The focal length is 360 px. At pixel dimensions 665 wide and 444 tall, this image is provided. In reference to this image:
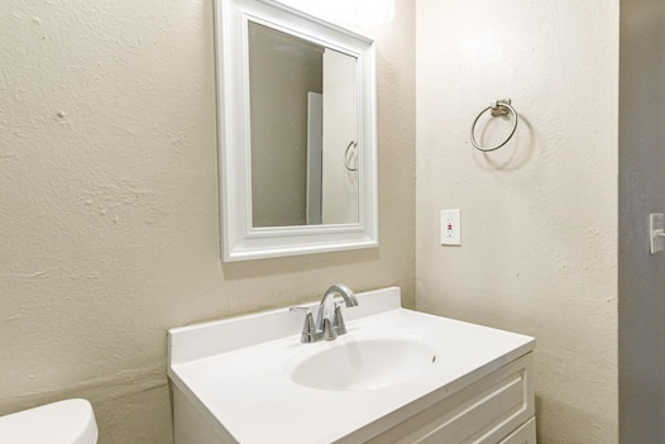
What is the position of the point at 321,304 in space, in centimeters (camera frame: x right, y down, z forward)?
(-3, 22, 96)

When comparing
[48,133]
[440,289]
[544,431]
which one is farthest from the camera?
[440,289]

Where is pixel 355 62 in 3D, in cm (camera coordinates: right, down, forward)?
(7, -50, 114)

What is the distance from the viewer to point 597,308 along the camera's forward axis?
2.99 feet

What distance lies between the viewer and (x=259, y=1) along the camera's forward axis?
926 mm

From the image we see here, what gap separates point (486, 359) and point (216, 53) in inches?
36.7

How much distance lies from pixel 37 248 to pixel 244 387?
0.46 m

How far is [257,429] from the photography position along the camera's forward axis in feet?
1.79

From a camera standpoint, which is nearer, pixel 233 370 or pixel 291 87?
pixel 233 370

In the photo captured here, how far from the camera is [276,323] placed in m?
0.95

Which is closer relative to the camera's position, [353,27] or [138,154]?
[138,154]

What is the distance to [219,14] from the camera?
861 millimetres

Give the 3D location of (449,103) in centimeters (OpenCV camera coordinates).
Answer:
(39, -40, 122)

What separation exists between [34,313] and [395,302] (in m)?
0.94

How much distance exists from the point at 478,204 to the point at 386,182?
0.30m

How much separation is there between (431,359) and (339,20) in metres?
0.99

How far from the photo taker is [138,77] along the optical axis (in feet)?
2.54

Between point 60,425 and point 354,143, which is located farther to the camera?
point 354,143

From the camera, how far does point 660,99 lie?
1165 mm

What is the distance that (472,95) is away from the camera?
1151 mm

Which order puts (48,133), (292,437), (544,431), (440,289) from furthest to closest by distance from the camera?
(440,289) → (544,431) → (48,133) → (292,437)

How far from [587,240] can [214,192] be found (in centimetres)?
94

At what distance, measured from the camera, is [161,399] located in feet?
2.65
